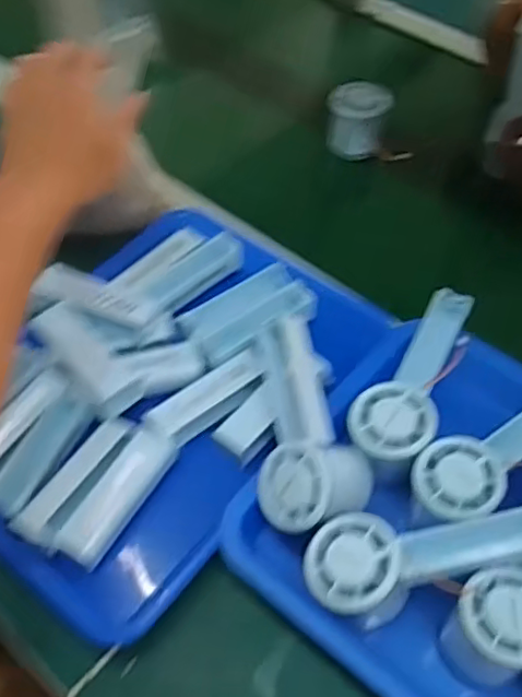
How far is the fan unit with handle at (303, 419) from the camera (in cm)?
47.4
